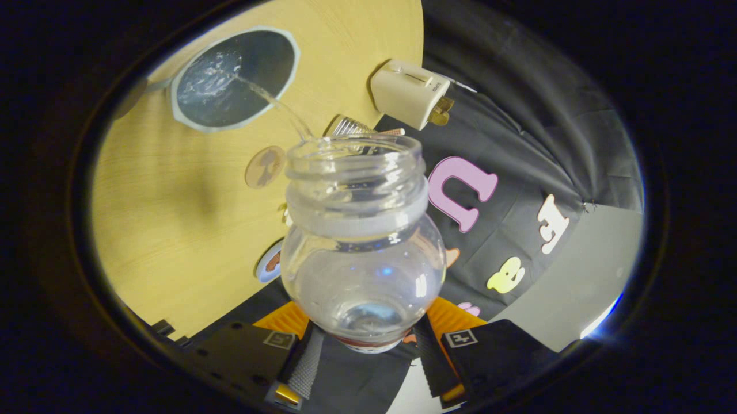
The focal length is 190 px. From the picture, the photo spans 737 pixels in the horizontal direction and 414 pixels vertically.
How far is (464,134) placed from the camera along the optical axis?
735 mm

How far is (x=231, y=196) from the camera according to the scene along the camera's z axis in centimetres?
26.6

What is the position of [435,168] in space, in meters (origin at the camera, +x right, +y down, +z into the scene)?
(0.272, -0.233, 0.776)

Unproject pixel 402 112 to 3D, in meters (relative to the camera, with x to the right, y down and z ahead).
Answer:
(0.080, -0.324, 0.447)

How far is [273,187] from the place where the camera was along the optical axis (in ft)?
1.263

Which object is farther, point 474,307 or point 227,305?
point 474,307

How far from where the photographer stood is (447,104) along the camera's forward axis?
0.395 metres

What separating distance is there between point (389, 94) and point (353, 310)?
1.601 feet

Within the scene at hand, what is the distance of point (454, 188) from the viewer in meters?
0.781

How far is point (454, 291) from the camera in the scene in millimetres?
858

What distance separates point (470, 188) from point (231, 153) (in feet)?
2.840

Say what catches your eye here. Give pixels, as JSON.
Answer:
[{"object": "bottle", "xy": [362, 259]}, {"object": "cup", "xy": [235, 77]}]

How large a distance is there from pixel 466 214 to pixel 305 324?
2.772ft

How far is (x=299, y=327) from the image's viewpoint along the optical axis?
0.082 meters

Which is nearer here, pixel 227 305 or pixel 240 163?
pixel 240 163

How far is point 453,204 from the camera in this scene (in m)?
0.789

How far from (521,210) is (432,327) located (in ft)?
3.279

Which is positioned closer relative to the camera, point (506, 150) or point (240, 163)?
point (240, 163)
